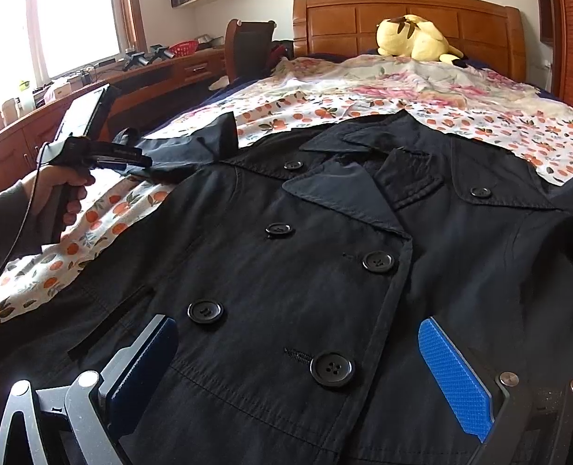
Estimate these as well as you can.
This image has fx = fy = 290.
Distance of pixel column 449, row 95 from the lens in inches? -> 30.5in.
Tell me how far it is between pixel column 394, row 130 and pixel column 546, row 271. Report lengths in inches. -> 15.4in.
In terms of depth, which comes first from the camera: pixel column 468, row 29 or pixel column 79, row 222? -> Pixel column 79, row 222.
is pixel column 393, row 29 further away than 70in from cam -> No.
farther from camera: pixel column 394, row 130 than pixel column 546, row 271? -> Yes.
